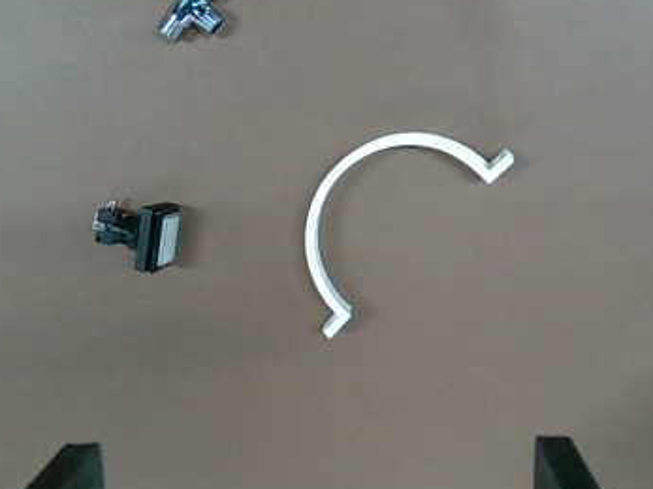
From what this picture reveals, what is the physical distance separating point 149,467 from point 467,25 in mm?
445

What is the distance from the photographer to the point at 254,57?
1.817 ft

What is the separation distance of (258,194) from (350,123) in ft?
0.30

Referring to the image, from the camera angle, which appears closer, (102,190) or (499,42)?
(499,42)

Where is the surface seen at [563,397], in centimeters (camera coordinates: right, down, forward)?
(19.1, 12.3, 58.8)

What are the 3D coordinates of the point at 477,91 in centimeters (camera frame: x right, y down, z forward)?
(11.5, -11.7, 54.2)

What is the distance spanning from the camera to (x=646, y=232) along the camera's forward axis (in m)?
0.55

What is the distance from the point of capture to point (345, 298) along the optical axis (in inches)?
23.12

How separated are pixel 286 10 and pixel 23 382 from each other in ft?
1.23

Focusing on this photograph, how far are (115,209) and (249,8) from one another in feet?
0.62

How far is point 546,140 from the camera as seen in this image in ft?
1.79

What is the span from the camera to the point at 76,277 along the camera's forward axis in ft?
1.99

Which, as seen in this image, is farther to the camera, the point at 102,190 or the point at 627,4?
the point at 102,190

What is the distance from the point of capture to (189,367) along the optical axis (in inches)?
24.17

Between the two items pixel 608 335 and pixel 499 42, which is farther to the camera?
pixel 608 335

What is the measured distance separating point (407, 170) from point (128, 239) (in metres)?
0.22

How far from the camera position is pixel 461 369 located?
0.59 meters

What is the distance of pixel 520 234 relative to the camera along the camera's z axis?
1.847ft

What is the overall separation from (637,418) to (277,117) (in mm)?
375

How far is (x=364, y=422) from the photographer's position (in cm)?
60.9

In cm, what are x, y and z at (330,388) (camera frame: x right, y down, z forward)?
(0.4, 11.6, 60.6)
